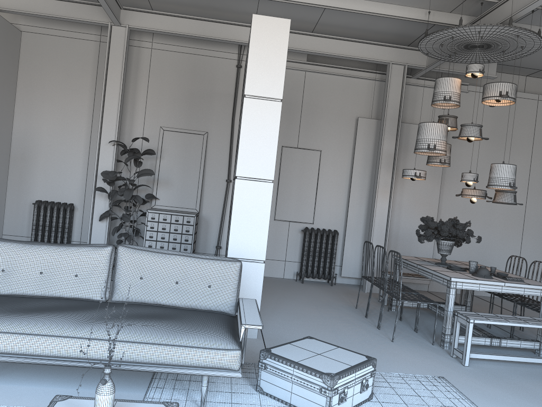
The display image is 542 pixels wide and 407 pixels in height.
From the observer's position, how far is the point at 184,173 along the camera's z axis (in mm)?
8145

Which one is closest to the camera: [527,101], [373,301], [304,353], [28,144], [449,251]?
[304,353]

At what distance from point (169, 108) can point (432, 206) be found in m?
5.00

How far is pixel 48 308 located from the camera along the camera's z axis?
3316mm

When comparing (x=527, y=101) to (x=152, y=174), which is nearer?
(x=152, y=174)

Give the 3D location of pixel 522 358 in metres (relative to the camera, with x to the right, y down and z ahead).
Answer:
(2.56, 1.58, 4.79)

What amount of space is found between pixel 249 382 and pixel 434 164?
4.16 meters

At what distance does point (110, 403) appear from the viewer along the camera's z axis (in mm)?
2145

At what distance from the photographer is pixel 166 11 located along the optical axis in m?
7.83

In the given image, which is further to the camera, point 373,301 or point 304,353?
point 373,301

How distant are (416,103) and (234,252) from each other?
17.8 ft

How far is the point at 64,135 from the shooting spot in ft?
26.3

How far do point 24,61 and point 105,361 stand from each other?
675 cm

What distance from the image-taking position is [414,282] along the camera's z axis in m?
8.51

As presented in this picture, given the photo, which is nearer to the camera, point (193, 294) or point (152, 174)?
point (193, 294)

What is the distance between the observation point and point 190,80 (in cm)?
820

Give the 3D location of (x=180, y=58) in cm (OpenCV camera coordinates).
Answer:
(-158, -252, 817)

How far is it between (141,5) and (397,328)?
6320mm

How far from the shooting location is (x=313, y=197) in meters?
8.45

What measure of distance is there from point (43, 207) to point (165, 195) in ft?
6.46

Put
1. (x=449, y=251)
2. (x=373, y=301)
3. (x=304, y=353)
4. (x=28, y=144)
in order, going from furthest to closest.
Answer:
1. (x=28, y=144)
2. (x=373, y=301)
3. (x=449, y=251)
4. (x=304, y=353)

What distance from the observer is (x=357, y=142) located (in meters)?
8.33

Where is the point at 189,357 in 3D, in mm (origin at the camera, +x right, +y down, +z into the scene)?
(-523, 994, 3023)
